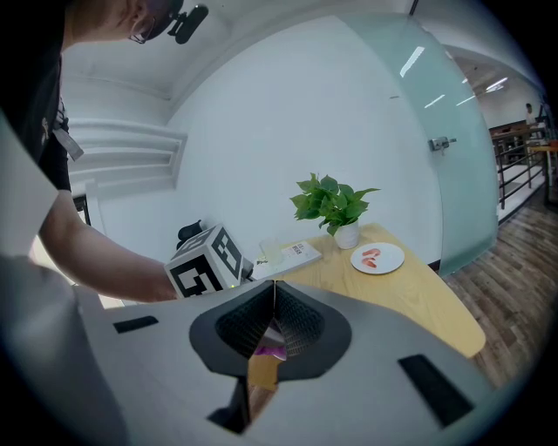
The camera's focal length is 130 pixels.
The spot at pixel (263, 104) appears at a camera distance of 0.844 m.
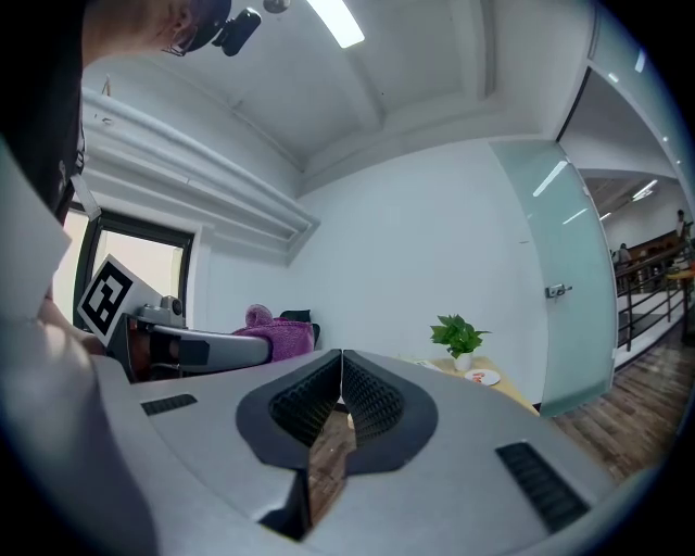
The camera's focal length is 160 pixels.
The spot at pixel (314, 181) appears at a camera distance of 2.183 m.
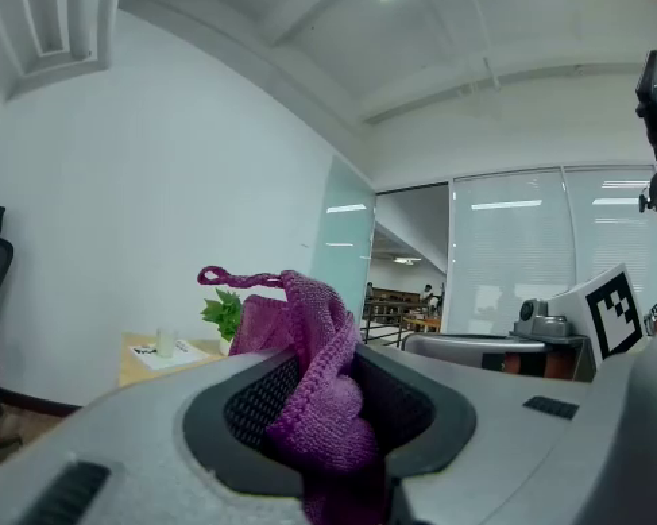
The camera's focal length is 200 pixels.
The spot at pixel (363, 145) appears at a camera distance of 2.603 m.
